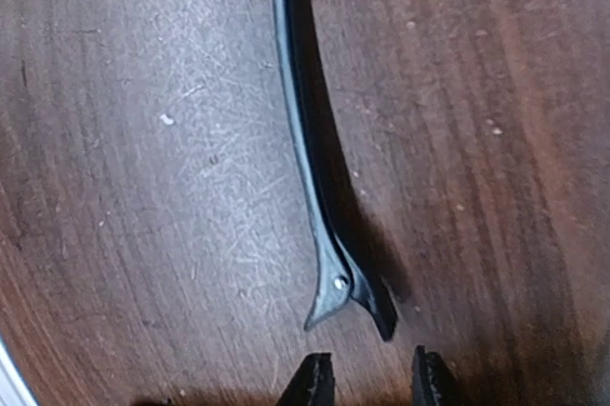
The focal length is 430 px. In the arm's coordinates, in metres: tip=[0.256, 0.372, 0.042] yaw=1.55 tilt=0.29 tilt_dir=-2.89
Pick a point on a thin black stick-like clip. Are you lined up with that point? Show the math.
Thin black stick-like clip: at (346, 277)
Where the gripper would land: (378, 318)
Error right in the image ≈ -0.009 m
Error up in the image ≈ 0.014 m
Image right, in the arm's axes = (cos(yaw), sin(yaw)) = (cos(1.55), sin(1.55)) = (0.021, 1.000)
Image up, in the arm's axes = (-sin(yaw), cos(yaw)) = (-1.000, 0.021)
Move = error right · image right + error up · image up = -0.009 · (0.021, 1.000) + 0.014 · (-1.000, 0.021) = (-0.014, -0.009) m
Target = tip + move = (0.256, 0.372) + (-0.014, -0.009) = (0.242, 0.363) m
Length of the move = √((-0.014)² + (-0.009)²) = 0.017 m
Lined up (within 0.02 m)? 0.017 < 0.02, so yes
